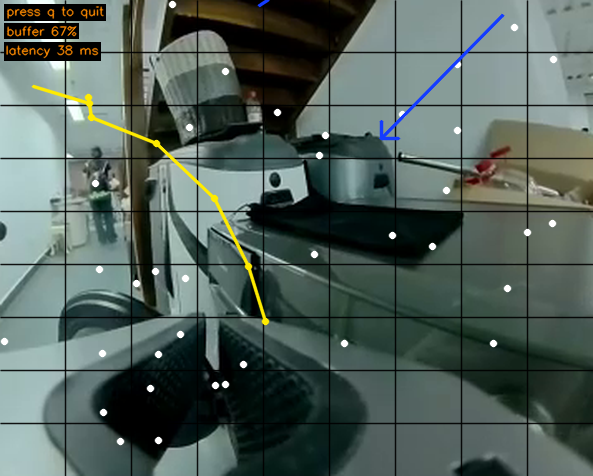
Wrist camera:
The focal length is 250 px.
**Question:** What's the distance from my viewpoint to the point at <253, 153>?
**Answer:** I'd estimate 2.6 ft.

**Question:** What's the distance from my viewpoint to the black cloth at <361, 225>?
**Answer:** 1.4 ft or so.

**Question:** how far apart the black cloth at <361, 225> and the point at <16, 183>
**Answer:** Just about 9.8 ft.

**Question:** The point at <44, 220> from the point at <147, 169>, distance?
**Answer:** I'd say 7.8 ft.

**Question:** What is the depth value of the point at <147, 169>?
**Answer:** Roughly 4.7 ft.

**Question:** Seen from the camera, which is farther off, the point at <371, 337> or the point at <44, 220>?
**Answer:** The farther one is the point at <44, 220>.

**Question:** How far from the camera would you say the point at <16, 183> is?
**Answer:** I'd say 4.6 ft.

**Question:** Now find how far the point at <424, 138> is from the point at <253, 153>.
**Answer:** approx 4.0 ft

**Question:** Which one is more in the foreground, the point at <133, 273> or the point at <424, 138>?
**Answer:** It's the point at <424, 138>.

